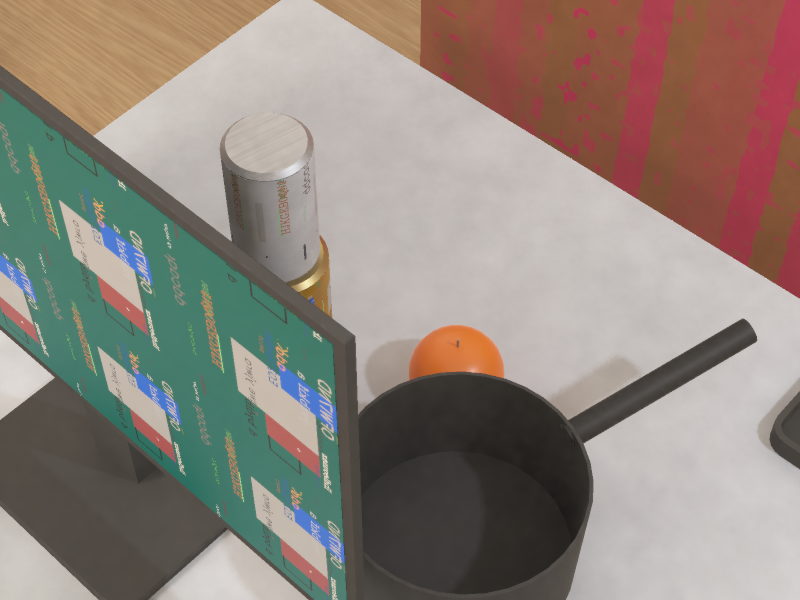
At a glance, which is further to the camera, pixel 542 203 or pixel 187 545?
pixel 542 203

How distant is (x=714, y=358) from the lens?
121.4cm

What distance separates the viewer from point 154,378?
105.7 cm

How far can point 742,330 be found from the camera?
1218mm

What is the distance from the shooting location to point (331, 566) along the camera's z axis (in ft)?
3.388

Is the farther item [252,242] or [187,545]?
[187,545]

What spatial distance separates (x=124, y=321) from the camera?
1.030 metres

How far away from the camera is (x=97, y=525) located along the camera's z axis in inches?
49.67

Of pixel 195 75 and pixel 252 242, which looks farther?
pixel 195 75

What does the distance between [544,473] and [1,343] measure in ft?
1.657

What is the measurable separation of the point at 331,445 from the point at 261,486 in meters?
0.149

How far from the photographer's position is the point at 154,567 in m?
1.238

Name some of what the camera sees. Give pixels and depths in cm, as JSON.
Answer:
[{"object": "can", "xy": [272, 192], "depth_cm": 106.4}]

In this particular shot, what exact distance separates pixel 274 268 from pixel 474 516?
0.294 m

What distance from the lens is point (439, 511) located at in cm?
127.7

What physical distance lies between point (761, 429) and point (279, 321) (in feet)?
2.053

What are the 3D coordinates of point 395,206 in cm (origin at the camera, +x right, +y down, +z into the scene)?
(-0.4, -9.1, 148.8)

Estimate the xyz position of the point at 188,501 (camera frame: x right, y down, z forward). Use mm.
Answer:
(-176, 168, 1276)
